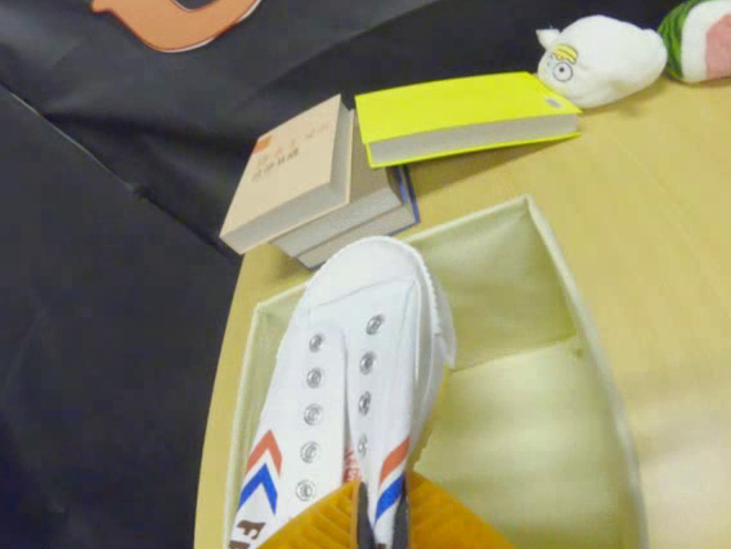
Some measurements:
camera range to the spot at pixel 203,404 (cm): 83.6
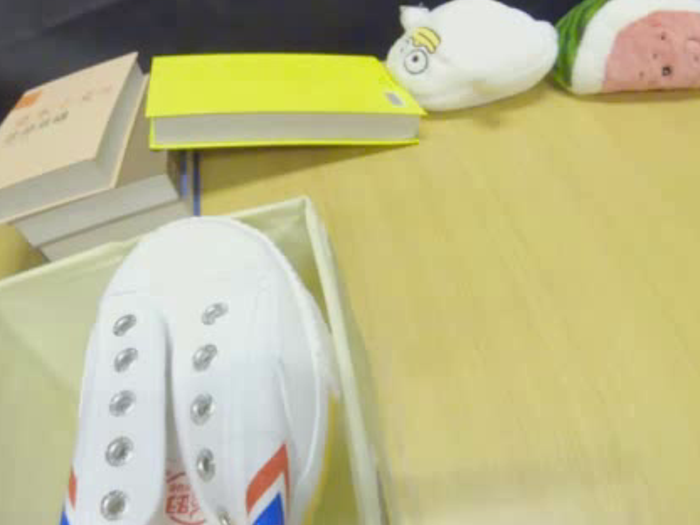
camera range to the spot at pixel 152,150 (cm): 44.0
